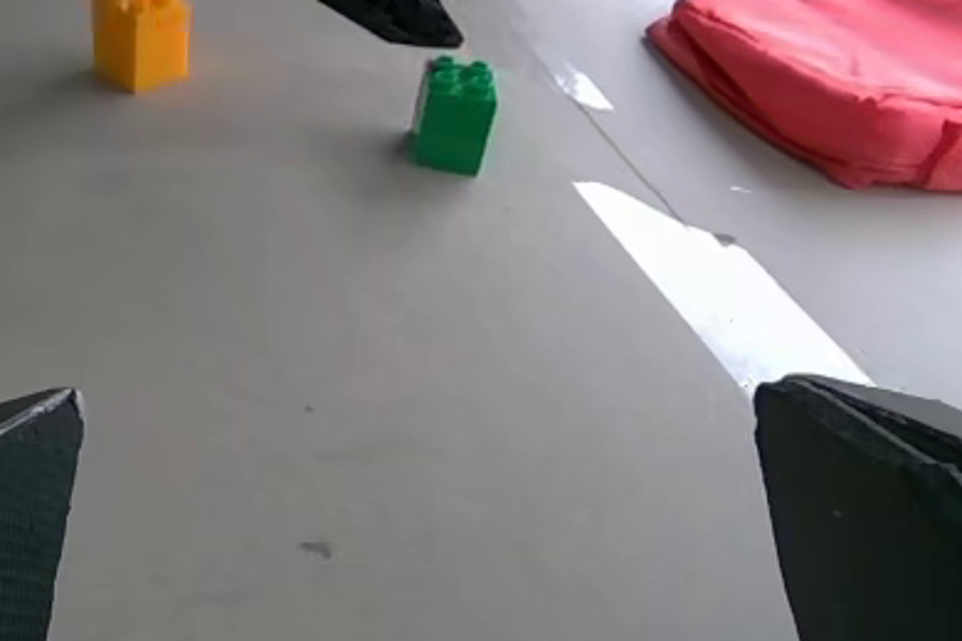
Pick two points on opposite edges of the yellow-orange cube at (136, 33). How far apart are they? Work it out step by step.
Physical size: about 4.1 cm
Edges: (94, 33), (188, 33)
Size in the image = 188 - 94 = 94 px
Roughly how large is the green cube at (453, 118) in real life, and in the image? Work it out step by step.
Physical size: about 4.4 cm
Edges: (444, 168), (464, 64)
Size in the image = sqrt((464 - 444)^2 + (168 - 64)^2) = 106 px
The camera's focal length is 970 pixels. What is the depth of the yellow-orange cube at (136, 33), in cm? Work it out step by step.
Distance = focal length * physical size / size in the image = 970 * 4.1 / 94 = 42.3 cm
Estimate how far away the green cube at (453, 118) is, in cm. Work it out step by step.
Distance = focal length * physical size / size in the image = 970 * 4.4 / 106 = 40.3 cm
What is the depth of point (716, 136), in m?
0.47
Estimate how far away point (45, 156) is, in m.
0.38
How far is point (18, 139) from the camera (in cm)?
39.0
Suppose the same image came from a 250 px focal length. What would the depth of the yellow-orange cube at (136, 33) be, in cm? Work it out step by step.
Distance = focal length * physical size / size in the image = 250 * 4.1 / 94 = 10.9 cm
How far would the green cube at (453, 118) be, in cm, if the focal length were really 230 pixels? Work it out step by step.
Distance = focal length * physical size / size in the image = 230 * 4.4 / 106 = 9.5 cm
